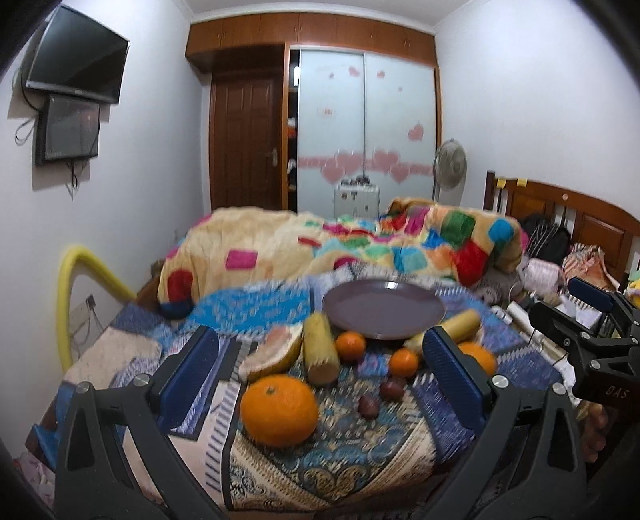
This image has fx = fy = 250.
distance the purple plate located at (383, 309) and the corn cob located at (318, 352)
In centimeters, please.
around 16.9 centimeters

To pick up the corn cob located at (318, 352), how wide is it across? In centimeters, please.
around 3.7 centimeters

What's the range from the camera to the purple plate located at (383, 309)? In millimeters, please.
around 379 millimeters

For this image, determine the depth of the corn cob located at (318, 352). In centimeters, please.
around 24.6 centimeters

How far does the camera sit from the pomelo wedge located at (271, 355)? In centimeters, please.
around 26.0 centimeters

